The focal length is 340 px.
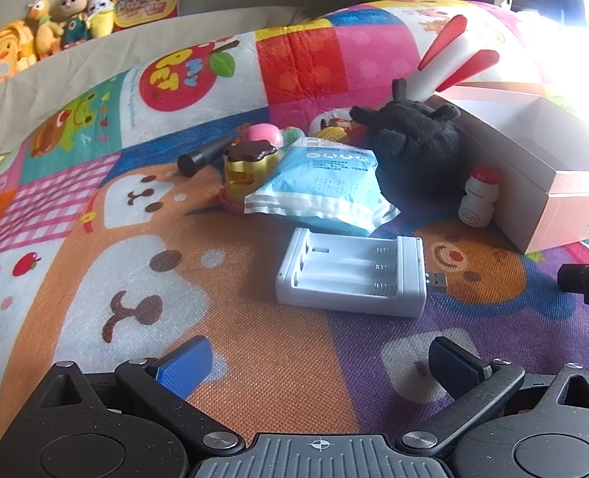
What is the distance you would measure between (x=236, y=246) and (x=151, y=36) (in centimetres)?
97.0

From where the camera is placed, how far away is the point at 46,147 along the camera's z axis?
0.40m

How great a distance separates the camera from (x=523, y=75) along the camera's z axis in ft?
1.20

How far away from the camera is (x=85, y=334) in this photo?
0.16 meters

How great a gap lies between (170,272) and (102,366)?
76 mm

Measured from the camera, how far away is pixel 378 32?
367mm

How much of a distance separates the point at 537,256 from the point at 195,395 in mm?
237

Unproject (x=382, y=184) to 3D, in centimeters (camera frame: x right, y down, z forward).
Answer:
(6.9, -4.3, 25.9)

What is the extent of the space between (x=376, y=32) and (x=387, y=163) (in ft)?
0.81

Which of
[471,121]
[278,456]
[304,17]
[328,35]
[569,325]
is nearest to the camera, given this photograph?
[278,456]

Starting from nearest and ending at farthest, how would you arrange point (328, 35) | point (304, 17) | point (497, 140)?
point (497, 140) → point (328, 35) → point (304, 17)

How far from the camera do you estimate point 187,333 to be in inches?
6.48

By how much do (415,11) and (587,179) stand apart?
386 mm

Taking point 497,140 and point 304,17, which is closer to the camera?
point 497,140

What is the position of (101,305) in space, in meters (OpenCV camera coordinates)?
(-0.120, 0.039, 0.181)

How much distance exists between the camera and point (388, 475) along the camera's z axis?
47 millimetres

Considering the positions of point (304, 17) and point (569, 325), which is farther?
point (304, 17)

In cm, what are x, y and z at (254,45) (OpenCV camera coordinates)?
(-5.4, -24.5, 37.8)

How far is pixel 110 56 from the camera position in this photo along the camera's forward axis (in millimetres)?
843

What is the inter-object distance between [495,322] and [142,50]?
110.0 centimetres

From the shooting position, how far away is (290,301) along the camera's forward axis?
0.577 feet

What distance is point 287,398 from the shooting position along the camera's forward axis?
0.13 metres

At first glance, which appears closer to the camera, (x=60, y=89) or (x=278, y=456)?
(x=278, y=456)
